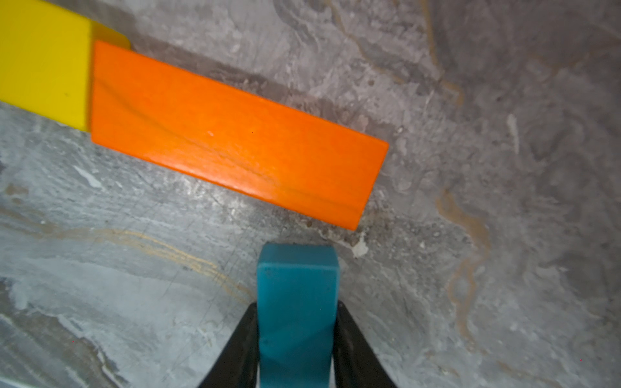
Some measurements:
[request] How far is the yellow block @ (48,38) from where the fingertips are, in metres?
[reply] Roughly 0.120 metres.
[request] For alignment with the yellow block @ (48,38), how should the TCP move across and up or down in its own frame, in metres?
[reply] The sideways and vertical offset from the gripper's axis to the yellow block @ (48,38) is 0.070 metres left and 0.097 metres up.
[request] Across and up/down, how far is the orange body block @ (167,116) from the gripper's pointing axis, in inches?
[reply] It's 1.6 inches left and 3.0 inches up in the gripper's frame.
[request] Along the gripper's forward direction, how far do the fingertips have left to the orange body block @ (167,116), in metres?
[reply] Close to 0.005 metres.
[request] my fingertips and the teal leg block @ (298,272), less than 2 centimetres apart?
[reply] no
